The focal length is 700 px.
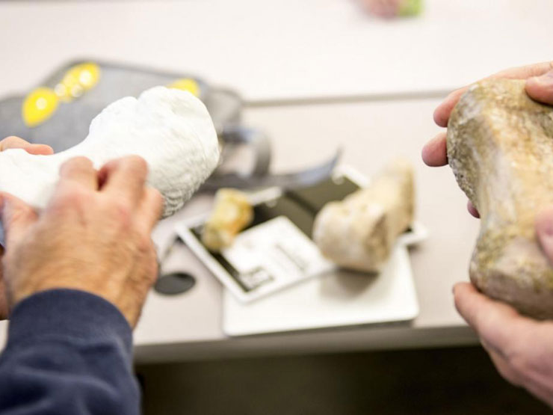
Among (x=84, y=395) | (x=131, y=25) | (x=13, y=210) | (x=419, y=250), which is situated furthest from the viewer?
(x=131, y=25)

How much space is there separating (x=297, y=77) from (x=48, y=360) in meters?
1.24

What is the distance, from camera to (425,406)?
1.57 m

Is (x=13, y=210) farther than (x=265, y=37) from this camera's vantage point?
No

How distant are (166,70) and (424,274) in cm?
72

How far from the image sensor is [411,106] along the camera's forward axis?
1542mm

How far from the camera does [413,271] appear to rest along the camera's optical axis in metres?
1.15

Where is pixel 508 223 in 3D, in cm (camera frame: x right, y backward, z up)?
(21, -62, -1)

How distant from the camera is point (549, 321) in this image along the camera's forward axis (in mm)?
581

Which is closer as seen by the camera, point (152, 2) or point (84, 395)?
point (84, 395)

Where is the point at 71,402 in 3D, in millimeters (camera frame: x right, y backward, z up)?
(-150, -523, -143)

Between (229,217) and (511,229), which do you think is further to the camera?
(229,217)

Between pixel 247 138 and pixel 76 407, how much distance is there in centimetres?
96

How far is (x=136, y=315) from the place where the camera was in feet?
2.00

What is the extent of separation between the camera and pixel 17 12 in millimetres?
2024

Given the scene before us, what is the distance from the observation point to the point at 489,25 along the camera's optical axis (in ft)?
5.60

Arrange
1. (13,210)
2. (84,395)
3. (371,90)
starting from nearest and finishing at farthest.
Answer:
(84,395), (13,210), (371,90)

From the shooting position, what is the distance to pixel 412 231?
47.6 inches

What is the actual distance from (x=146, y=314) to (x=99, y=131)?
44 cm

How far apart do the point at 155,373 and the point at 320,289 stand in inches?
24.3

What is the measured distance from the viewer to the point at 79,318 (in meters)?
0.55

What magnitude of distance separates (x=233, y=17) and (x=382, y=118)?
620mm

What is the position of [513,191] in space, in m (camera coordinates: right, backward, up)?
(0.22, -0.64, 0.02)
